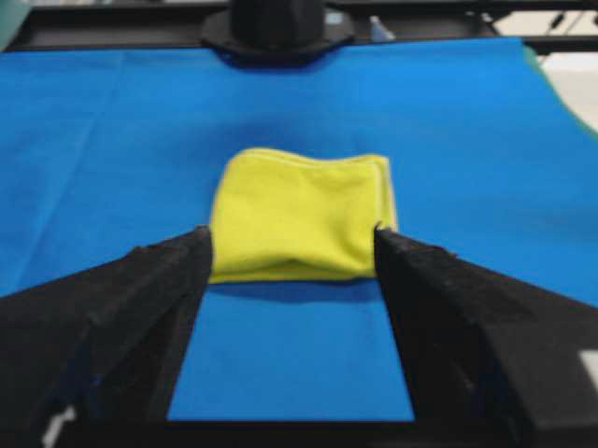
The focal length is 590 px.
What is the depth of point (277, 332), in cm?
38.6
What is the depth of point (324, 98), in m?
0.65
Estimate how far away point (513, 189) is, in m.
0.51
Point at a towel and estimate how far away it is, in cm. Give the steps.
Location: (297, 214)
Edges: (211, 216), (395, 216)
Span in pixels = 395 − 211 = 184 px
Actual span ≈ 14.5 cm
Distance = focal length × actual span ÷ span in pixels = 590 × 14.5 ÷ 184 = 46.5 cm
